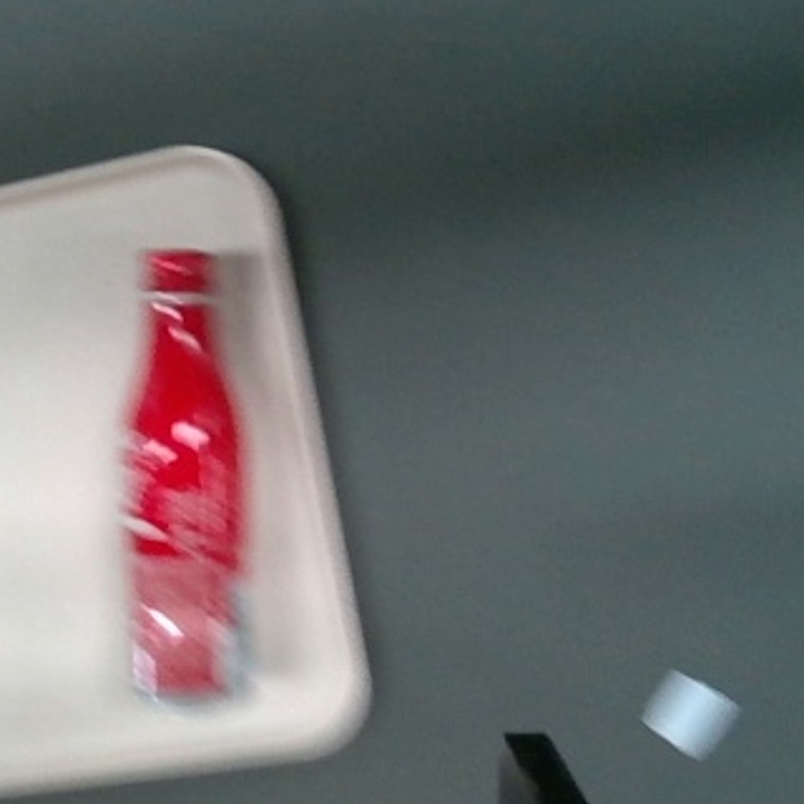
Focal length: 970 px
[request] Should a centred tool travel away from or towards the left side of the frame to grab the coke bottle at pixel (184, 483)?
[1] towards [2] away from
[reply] [1] towards
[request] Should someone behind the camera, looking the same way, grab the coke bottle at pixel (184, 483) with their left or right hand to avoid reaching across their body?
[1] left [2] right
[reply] [1] left
